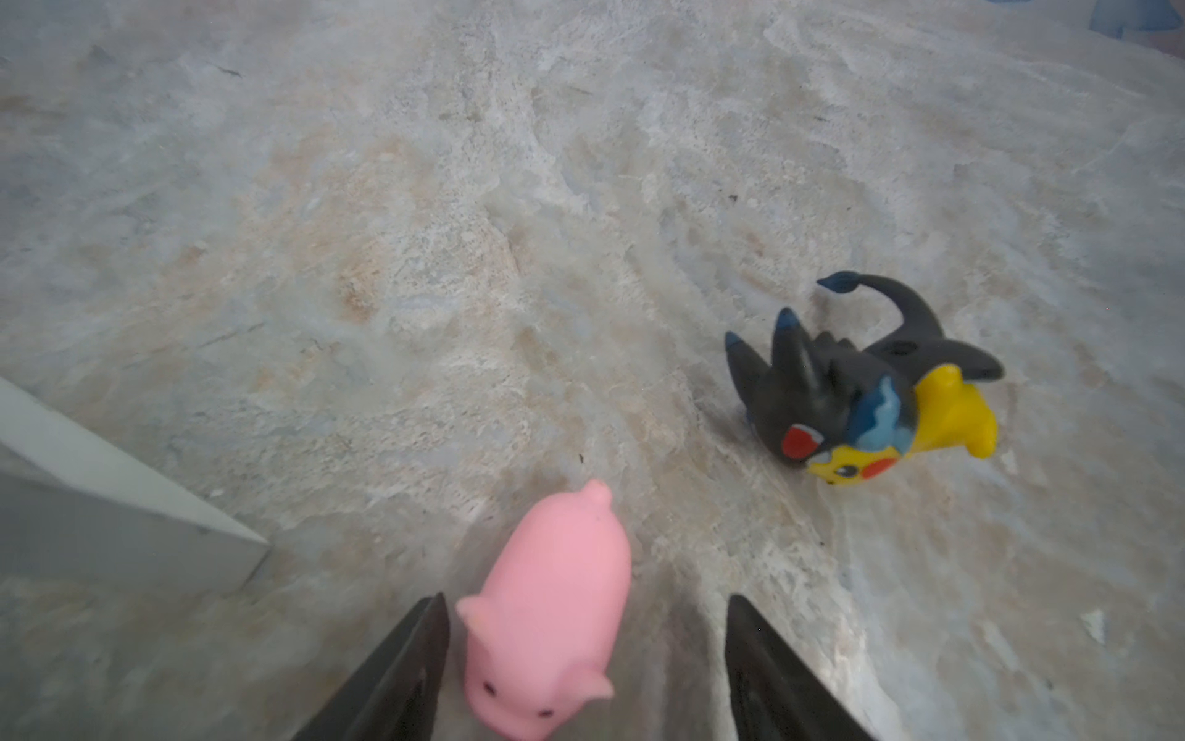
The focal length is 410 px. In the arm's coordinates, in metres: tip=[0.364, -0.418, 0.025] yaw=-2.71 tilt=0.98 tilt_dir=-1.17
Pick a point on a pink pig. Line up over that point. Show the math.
Pink pig: at (551, 609)
Spot straight below the gripper: (584, 611)
Offset right in the image ≈ -0.007 m
Offset up in the image ≈ 0.000 m
Image right, in the arm's axes = (cos(yaw), sin(yaw)) = (cos(-2.71), sin(-2.71)) = (-0.908, -0.418)
Image up, in the arm's axes = (-sin(yaw), cos(yaw)) = (0.418, -0.908)
Move = offset right * image right + offset up * image up = -0.007 * (-0.908, -0.418) + 0.000 * (0.418, -0.908) = (0.006, 0.003) m
Target = tip + move = (0.364, -0.418) + (0.006, 0.003) = (0.370, -0.415) m
Length of the move = sqrt(0.006^2 + 0.003^2) = 0.007 m
Already lined up (within 0.02 m)? 0.007 < 0.02, so yes
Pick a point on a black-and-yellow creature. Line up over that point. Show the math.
Black-and-yellow creature: at (864, 397)
Spot straight below the gripper: (584, 611)
Offset right in the image ≈ 0.063 m
Offset up in the image ≈ 0.038 m
Image right, in the arm's axes = (cos(yaw), sin(yaw)) = (cos(-2.71), sin(-2.71)) = (-0.908, -0.418)
Image up, in the arm's axes = (-sin(yaw), cos(yaw)) = (0.418, -0.908)
Move = offset right * image right + offset up * image up = 0.063 * (-0.908, -0.418) + 0.038 * (0.418, -0.908) = (-0.041, -0.061) m
Target = tip + move = (0.364, -0.418) + (-0.041, -0.061) = (0.323, -0.479) m
Length of the move = sqrt((-0.041)^2 + (-0.061)^2) = 0.073 m
Already lined up (within 0.02 m)? 0.073 >= 0.02, so no
